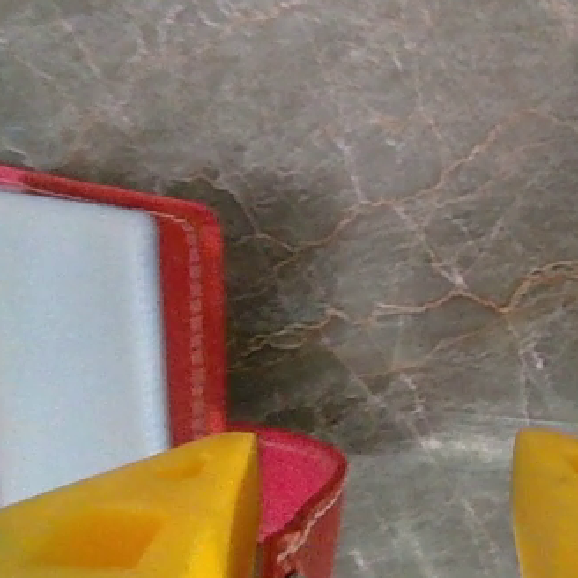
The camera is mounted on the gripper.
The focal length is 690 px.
<question>How far are the tips of the gripper jaws from the small red stitched-leather card holder @ x=16, y=325? No need to be exact.</question>
<answer>The gap is 9 cm.</answer>
